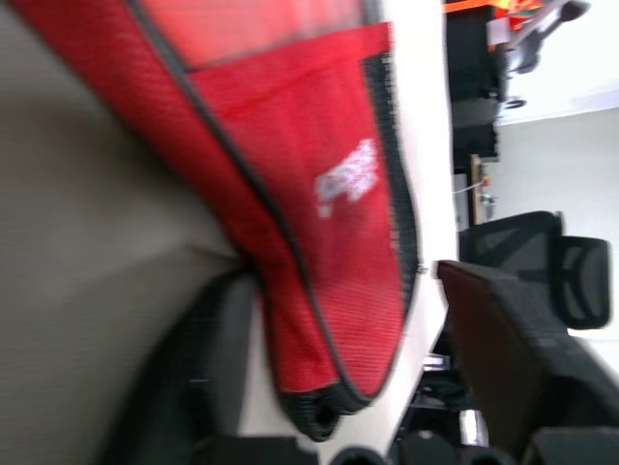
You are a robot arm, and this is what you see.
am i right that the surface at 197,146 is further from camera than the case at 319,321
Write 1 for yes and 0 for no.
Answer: 0
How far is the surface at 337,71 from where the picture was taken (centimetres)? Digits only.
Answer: 10.9
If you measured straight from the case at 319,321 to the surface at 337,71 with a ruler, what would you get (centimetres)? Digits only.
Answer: 7.1
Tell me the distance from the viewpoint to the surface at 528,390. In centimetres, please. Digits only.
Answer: 6.9
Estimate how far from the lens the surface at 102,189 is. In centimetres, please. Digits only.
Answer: 6.6
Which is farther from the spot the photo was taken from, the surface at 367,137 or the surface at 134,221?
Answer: surface at 367,137
